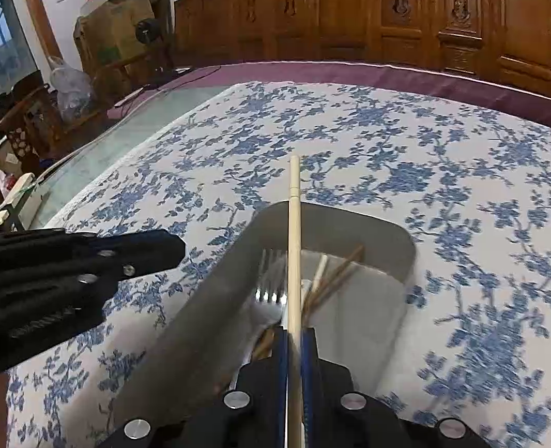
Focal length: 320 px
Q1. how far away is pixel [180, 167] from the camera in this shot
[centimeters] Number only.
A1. 45.7

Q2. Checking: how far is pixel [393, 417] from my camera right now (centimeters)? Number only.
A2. 6.4

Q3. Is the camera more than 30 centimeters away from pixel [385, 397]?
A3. No.

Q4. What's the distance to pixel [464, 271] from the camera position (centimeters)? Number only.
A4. 22.4

